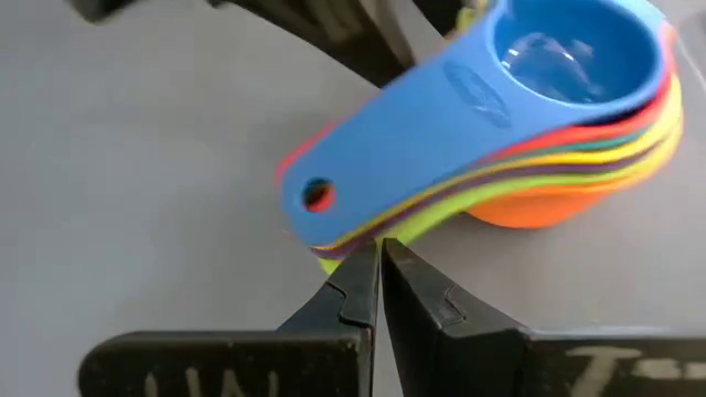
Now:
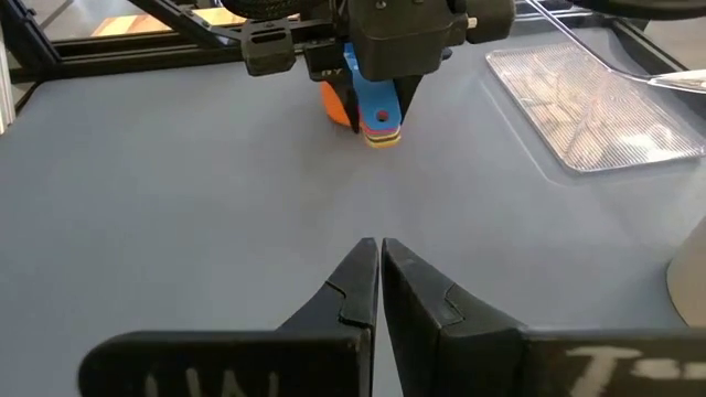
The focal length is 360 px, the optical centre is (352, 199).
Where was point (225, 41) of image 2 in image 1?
out of view
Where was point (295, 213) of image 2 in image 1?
hidden
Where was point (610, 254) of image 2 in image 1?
out of view
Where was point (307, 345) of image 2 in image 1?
on the gripper
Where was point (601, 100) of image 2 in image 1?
out of view
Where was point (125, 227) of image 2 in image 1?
out of view
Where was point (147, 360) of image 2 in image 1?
on the gripper
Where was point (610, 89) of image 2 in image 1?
out of view
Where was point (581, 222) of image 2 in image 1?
out of view
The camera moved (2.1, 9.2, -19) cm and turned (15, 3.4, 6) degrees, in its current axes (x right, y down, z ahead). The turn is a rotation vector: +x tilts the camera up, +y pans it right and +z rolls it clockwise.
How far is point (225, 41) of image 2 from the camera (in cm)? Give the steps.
In image 1: out of view, so can't triangulate
Depth: about 44.1 cm
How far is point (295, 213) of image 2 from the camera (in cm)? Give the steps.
In image 1: hidden, so can't triangulate
Depth: about 30.1 cm
